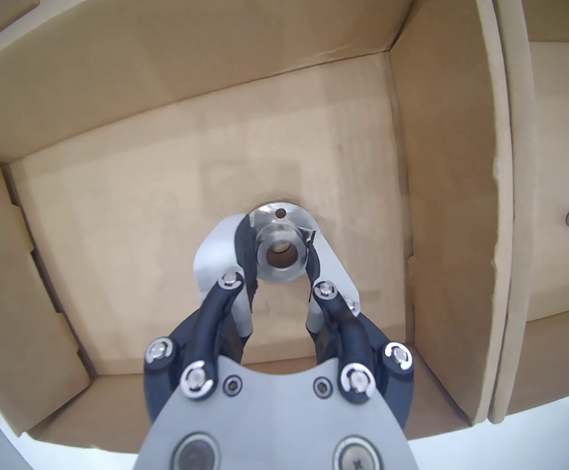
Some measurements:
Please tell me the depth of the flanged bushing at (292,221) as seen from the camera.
131 millimetres
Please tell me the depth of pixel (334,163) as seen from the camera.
136 millimetres
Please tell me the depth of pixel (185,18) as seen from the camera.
88 millimetres
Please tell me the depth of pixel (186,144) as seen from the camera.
140 millimetres
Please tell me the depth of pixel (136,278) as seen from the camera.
162 millimetres
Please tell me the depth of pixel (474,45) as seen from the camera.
67 millimetres
